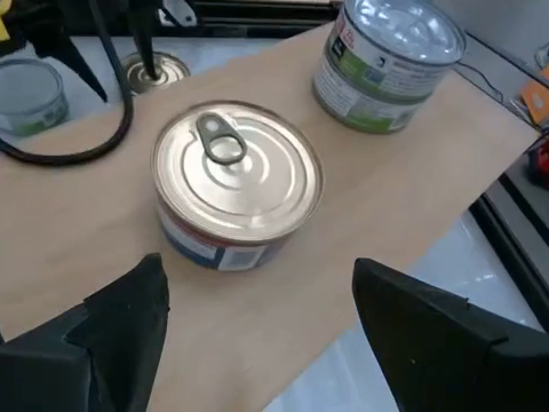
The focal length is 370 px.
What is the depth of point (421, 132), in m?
0.288
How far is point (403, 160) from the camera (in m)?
0.267
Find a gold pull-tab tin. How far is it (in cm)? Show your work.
Position in the image: (239, 182)
Edges: (169, 123), (286, 237)
Apparent size = √((286 - 169)² + (237 - 123)²) = 163 px
True size ≈ 8.2 cm
Depth = focal length · true size / apparent size = 370 · 8.2 / 163 = 18.6 cm
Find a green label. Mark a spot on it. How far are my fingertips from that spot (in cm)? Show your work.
Where the fingertips would meet: pixel (267, 271), depth ≈ 10.9 cm
Green label: pixel (364, 78), depth ≈ 23.8 cm
Ahead = object depth - fingertip depth = 23.8 - 10.9 = 12.9 cm
Right of the fingertips ≈ 7.5 cm
Down from the fingertips ≈ -10.3 cm
Total distance = √(ahead² + right² + down²) = √(12.9² + 7.5² + (-10.3)²) = 18.1 cm
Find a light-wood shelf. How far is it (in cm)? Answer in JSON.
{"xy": [77, 239], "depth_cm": 19.6}
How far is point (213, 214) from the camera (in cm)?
16.6
